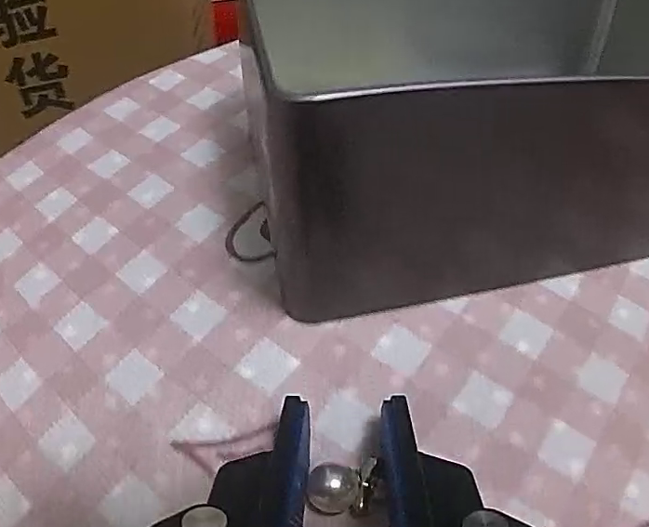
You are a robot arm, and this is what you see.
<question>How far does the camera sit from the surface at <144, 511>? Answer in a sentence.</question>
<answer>The surface at <144, 511> is at a depth of 11.8 centimeters.</answer>
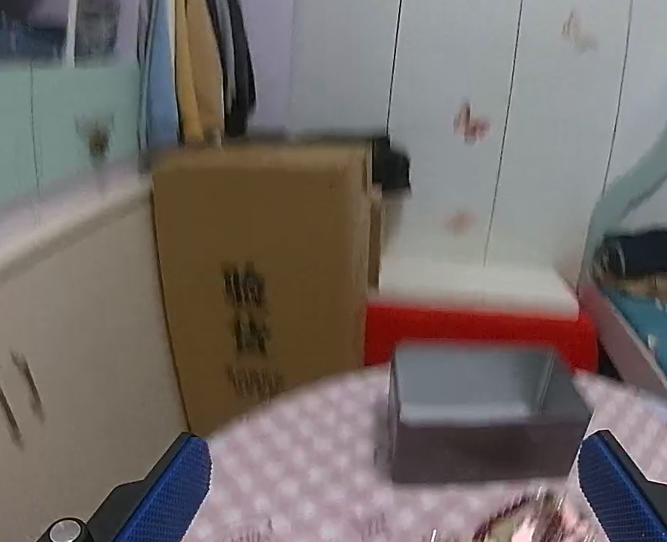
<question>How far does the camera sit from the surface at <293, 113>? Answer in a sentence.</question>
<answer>The surface at <293, 113> is at a depth of 157.4 centimeters.</answer>
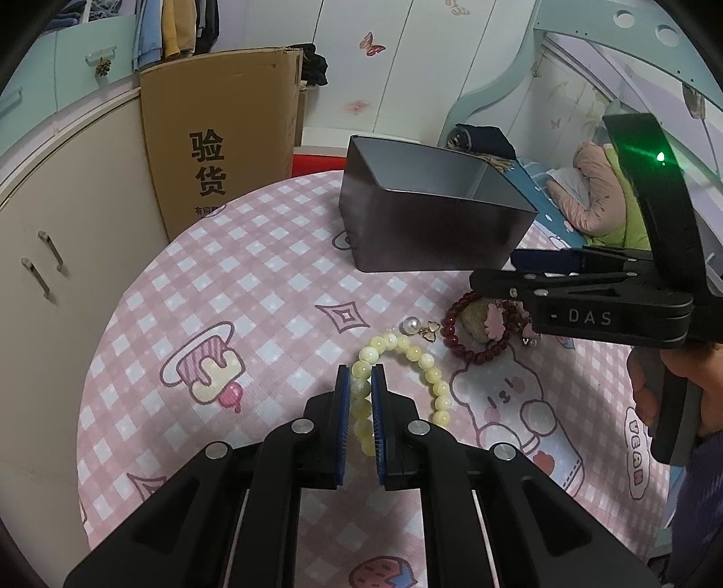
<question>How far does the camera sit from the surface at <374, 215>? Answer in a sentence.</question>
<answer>The surface at <374, 215> is at a depth of 16.6 centimeters.</answer>
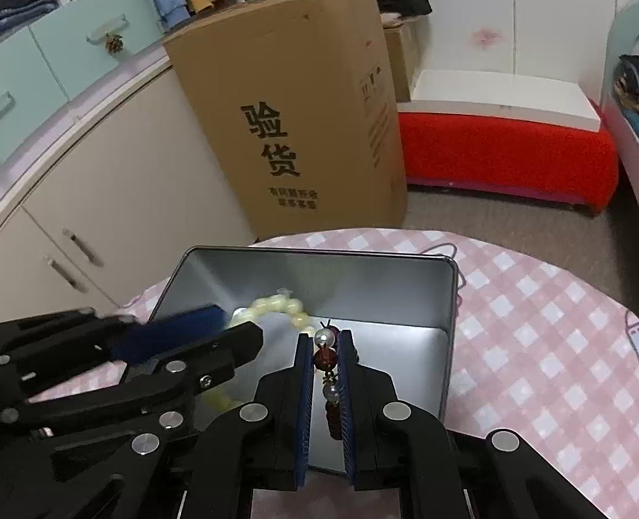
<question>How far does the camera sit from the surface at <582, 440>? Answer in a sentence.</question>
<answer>The surface at <582, 440> is at a depth of 12.5 centimeters.</answer>
